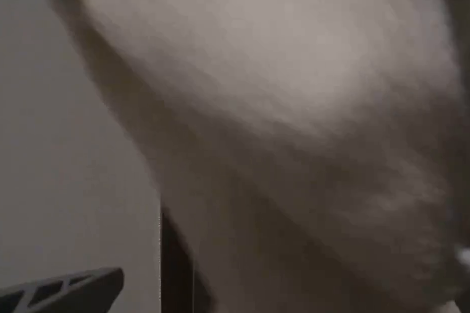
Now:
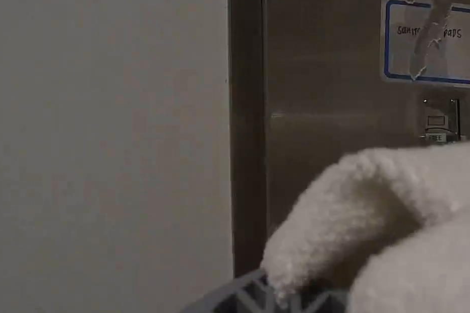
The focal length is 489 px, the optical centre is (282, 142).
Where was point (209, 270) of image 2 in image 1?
[132, 235]
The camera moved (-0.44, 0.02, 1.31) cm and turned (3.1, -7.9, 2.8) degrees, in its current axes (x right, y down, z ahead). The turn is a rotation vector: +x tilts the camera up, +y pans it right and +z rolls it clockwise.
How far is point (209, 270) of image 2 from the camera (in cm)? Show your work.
In image 1: (132, 235)
Lens distortion: small
Without the rotation = (132, 235) rotated by (-3.1, 7.9, -2.8) degrees = (207, 265)
Disparity in y = 265 - 270 = -5 px, too small to triangulate
Depth by eye ≈ 35.4 cm
